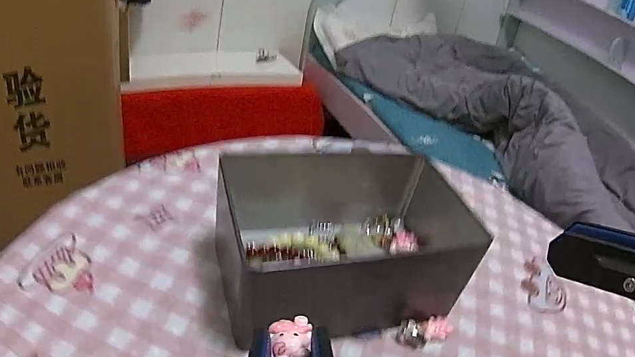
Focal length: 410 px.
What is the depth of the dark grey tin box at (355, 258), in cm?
25.9
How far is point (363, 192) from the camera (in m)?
0.29
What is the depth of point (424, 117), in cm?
122.9
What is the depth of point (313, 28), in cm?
156.7
